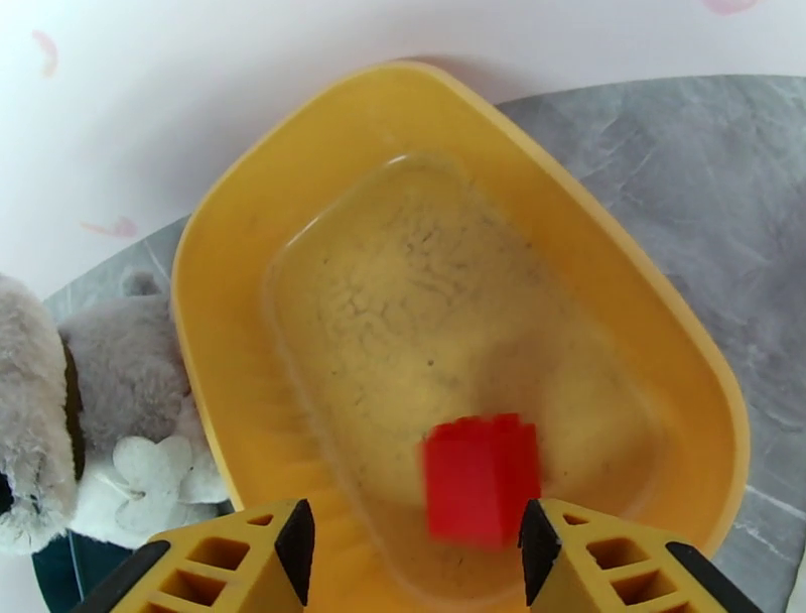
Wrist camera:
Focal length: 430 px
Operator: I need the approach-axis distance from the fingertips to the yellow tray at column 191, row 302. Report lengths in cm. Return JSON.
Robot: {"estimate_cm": 10.6}
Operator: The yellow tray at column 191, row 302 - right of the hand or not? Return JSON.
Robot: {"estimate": false}
